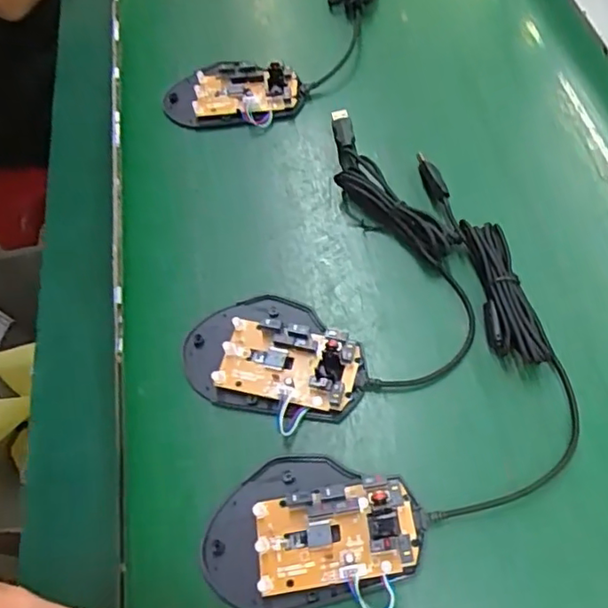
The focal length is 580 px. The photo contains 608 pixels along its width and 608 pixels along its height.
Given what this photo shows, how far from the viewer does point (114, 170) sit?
46.5 centimetres

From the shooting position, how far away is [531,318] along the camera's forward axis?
1.068 ft

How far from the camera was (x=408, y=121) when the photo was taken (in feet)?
1.474

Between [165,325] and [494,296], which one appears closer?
[494,296]

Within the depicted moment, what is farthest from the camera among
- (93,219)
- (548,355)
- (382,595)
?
(93,219)

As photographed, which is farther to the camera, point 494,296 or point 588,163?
point 588,163

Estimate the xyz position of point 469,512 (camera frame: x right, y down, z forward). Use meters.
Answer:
(0.085, 0.107, 0.289)

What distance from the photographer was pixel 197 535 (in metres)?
0.308

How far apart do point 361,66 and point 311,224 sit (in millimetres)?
156

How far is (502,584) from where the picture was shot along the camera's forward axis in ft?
0.924

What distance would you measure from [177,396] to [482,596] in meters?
0.200

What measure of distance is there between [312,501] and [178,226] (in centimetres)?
23.0

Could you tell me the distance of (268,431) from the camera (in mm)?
332

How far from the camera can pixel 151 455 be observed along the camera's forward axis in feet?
1.112

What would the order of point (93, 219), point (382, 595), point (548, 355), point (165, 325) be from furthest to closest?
point (93, 219)
point (165, 325)
point (548, 355)
point (382, 595)

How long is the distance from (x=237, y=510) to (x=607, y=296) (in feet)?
0.837

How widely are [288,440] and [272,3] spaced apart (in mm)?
420

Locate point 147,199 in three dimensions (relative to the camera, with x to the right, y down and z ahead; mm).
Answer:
(-119, -80, 457)

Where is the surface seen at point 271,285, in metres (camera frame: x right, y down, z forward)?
(-0.021, -0.012, 0.378)

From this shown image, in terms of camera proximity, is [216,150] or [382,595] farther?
[216,150]

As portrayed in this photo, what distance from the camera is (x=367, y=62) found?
0.467m

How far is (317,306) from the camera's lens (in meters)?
0.369

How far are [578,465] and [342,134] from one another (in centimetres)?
27.8
